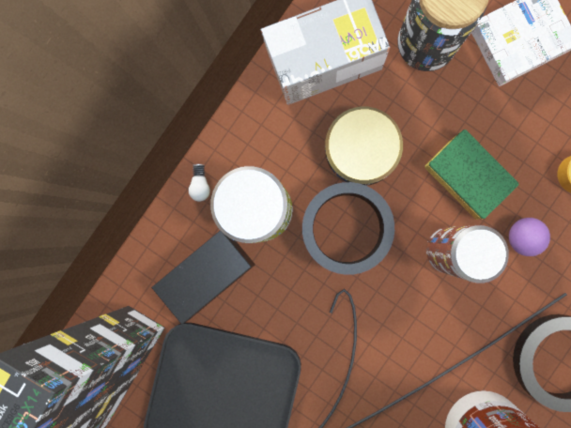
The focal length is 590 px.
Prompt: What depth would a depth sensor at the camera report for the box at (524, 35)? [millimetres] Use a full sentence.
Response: In this image, the depth of the box at (524, 35) is roughly 635 millimeters.

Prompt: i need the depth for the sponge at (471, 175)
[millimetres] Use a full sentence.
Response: The distance between the lens and the sponge at (471, 175) is 629 millimeters.

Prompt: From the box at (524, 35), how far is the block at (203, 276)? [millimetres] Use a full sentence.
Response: The real-world distance between the box at (524, 35) and the block at (203, 276) is approximately 438 millimeters.

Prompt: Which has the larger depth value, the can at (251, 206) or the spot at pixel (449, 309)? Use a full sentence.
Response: Between the can at (251, 206) and the spot at pixel (449, 309), the one lying at greater depth is the spot at pixel (449, 309).

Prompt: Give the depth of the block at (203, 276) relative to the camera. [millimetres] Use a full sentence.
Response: Judging by eye, the block at (203, 276) is 630 millimeters from the camera.

